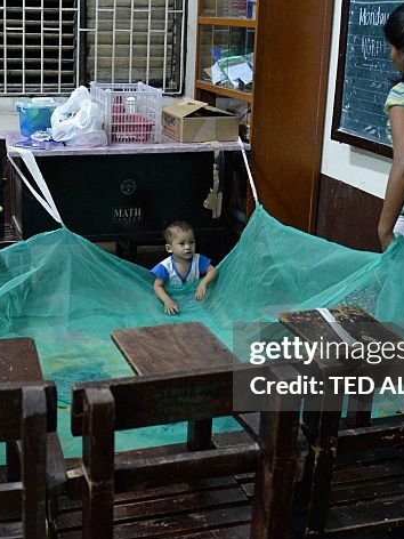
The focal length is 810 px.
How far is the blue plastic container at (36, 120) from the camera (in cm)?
465.6
